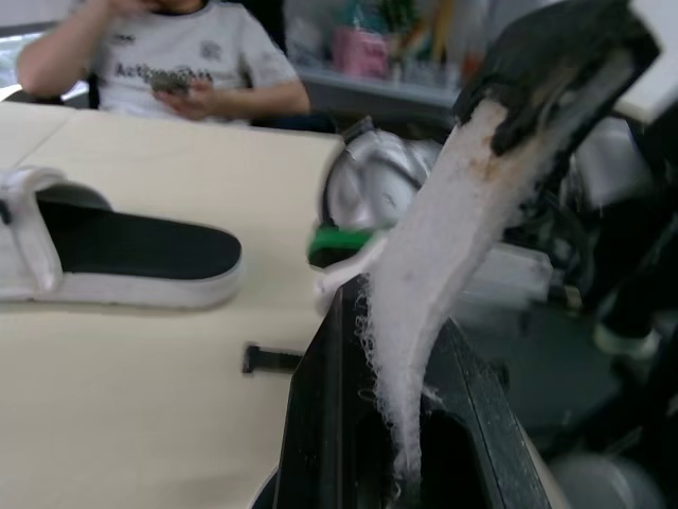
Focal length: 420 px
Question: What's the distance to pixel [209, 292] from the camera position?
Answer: Approximately 291 millimeters.

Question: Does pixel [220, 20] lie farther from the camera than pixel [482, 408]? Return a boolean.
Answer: true

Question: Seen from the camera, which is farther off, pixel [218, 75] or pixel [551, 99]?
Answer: I'd go with pixel [218, 75].

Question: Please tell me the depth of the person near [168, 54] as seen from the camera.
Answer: Close to 971 millimeters.

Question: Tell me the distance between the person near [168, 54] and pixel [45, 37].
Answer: About 245 millimeters apart.

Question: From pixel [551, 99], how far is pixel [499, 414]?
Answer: Approximately 49 millimeters.

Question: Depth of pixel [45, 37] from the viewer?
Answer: The camera is 880 millimeters from pixel [45, 37].

